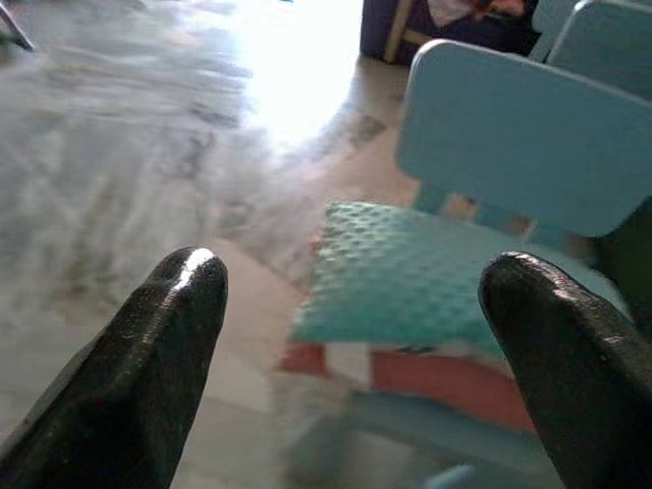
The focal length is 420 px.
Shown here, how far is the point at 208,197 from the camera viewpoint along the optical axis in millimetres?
1165

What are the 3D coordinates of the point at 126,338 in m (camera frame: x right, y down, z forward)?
(-0.032, 0.015, 0.064)

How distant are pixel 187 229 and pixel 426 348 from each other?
0.778 metres

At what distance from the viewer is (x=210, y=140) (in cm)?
134.2

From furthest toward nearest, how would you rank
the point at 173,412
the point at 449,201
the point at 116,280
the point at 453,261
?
the point at 116,280 → the point at 449,201 → the point at 453,261 → the point at 173,412

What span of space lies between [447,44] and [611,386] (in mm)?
547

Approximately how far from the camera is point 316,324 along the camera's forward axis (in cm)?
46.9

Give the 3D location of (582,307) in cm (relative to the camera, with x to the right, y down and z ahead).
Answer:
(4.4, 1.1, 7.3)

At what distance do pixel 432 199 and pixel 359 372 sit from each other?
30.0 cm

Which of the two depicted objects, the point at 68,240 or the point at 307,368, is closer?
the point at 307,368

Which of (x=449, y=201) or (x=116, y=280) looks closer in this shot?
(x=449, y=201)

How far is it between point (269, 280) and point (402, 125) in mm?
563

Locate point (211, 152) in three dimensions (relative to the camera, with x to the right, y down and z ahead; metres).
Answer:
(-0.372, -0.288, 1.299)

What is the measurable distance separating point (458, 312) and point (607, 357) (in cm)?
41.6

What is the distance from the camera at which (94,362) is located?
6.1 cm

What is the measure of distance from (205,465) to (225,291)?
0.800 m

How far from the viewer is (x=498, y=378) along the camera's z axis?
1.649 feet

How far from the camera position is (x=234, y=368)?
86.5 cm

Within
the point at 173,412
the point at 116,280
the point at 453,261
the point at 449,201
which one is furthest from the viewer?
the point at 116,280

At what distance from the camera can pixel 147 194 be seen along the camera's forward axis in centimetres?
112.4

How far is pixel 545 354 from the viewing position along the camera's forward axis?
79 mm

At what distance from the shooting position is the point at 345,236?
53.1 cm

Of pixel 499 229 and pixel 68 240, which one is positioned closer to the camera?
pixel 499 229
